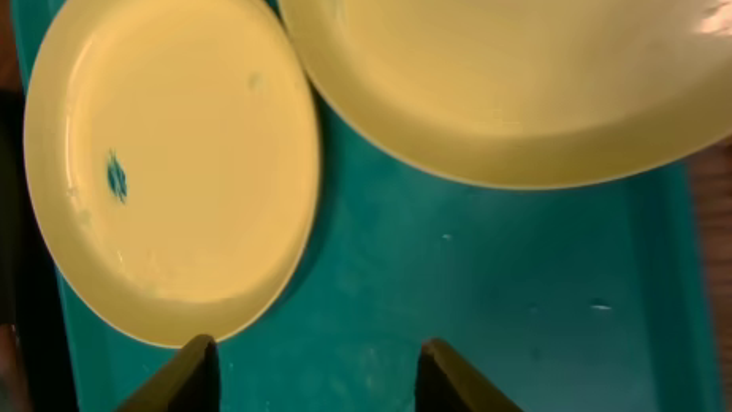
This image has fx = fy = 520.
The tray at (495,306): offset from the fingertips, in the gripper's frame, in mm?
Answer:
Shift 68 mm right, 56 mm down and 87 mm forward.
